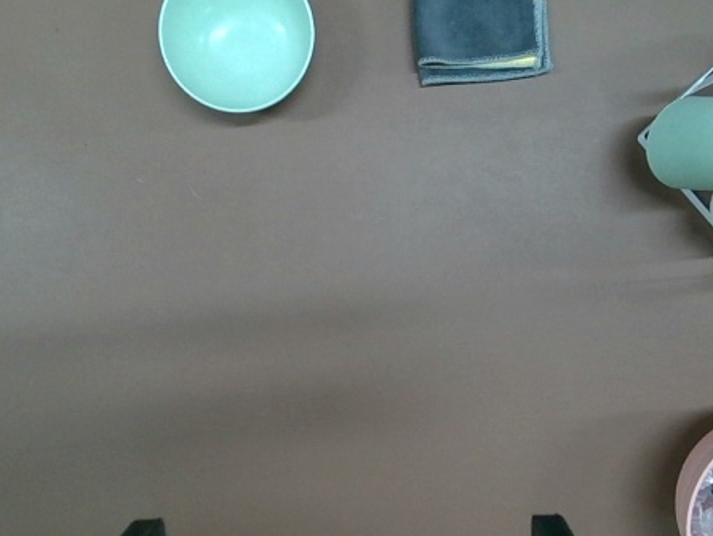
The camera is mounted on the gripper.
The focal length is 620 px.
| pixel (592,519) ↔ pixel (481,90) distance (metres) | 0.44 |
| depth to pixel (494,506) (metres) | 0.61 |
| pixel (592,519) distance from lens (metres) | 0.61 |
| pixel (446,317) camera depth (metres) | 0.61 |
